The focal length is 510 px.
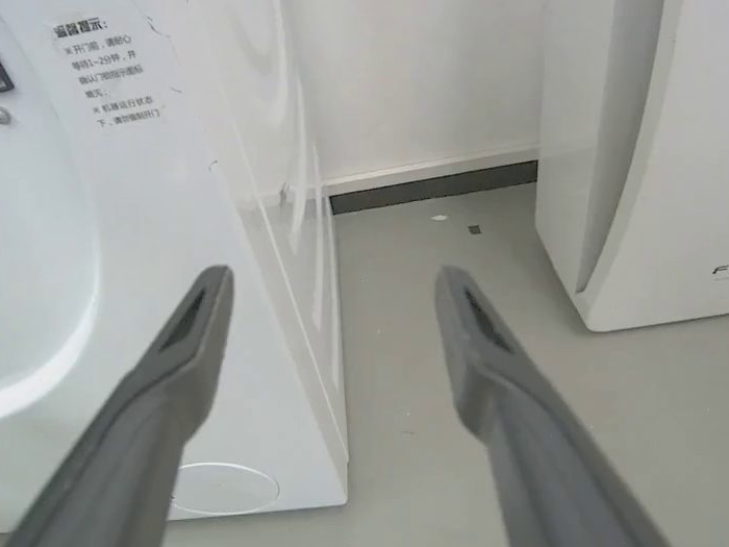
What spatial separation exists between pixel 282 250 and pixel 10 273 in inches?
6.98

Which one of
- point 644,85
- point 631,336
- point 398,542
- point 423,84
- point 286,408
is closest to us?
point 286,408

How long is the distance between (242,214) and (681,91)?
35.4cm

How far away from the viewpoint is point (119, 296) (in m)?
0.297

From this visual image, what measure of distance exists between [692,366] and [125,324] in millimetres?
594

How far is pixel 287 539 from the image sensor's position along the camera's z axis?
1.716 feet

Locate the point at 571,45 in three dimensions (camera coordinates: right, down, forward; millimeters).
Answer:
(203, -225, 508)

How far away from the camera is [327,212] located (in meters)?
0.802

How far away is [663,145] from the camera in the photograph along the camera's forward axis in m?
0.439

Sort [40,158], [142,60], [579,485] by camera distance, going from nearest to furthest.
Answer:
[579,485] → [142,60] → [40,158]

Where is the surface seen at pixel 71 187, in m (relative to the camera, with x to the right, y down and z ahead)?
(-0.160, -0.047, 0.265)

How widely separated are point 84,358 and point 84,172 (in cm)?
15.1

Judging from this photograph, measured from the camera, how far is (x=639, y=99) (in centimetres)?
45.4

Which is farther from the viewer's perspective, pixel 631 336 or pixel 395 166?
pixel 395 166

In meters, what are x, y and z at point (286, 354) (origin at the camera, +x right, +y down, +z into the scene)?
(-0.053, 0.055, 0.346)

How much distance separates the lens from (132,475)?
0.212ft

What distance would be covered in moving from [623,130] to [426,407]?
1.167ft

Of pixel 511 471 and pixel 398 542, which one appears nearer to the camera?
pixel 511 471

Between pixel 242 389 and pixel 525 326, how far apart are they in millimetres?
423

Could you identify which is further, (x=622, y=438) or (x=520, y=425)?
(x=622, y=438)

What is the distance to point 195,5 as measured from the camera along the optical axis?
0.246 meters

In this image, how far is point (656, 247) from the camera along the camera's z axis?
0.528 meters

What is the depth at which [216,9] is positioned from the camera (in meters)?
0.284
